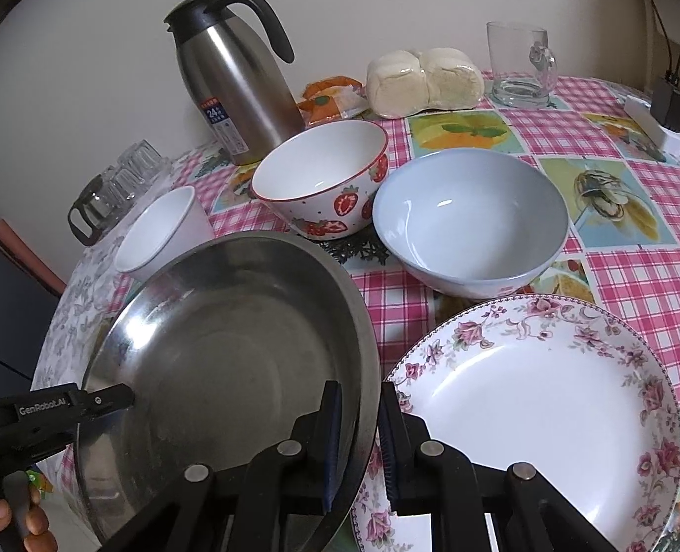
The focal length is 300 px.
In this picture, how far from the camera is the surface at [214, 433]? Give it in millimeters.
147 millimeters.

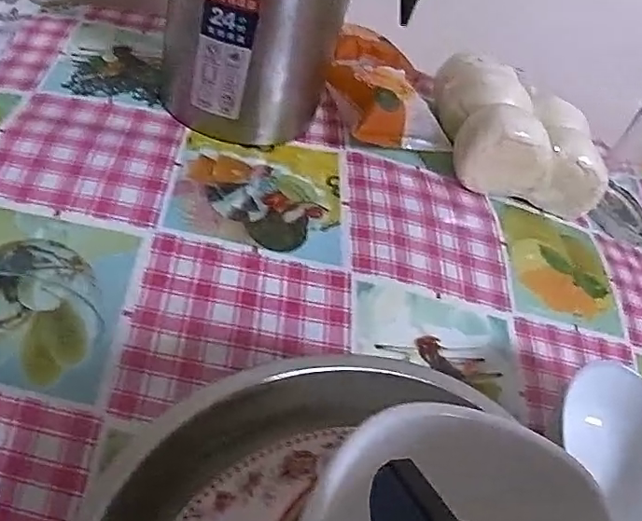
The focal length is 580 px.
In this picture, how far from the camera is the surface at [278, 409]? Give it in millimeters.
225 millimeters.

